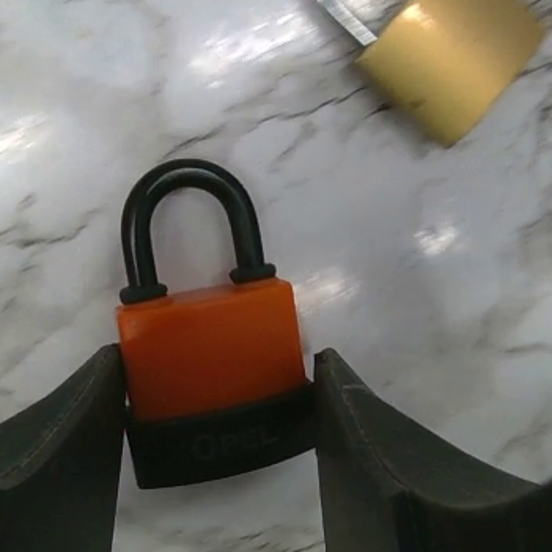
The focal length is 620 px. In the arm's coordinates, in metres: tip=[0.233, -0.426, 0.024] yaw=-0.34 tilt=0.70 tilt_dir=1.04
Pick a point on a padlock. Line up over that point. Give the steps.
Padlock: at (458, 43)
Where the gripper would land: (221, 363)
Error right in the picture ~ 0.055 m
Error up in the picture ~ 0.075 m
Picture right, in the arm's axes = (cos(yaw), sin(yaw)) = (cos(-0.34), sin(-0.34)) = (0.943, -0.333)
Picture up, in the arm's axes = (-sin(yaw), cos(yaw)) = (0.333, 0.943)
Move = error right * picture right + error up * picture up = 0.055 * (0.943, -0.333) + 0.075 * (0.333, 0.943) = (0.077, 0.052) m
Target = tip + move = (0.233, -0.426) + (0.077, 0.052) = (0.310, -0.374) m
Distance to move = sqrt(0.077**2 + 0.052**2) = 0.093 m
Lined up before moving (within 0.02 m)? 0.093 >= 0.02, so no
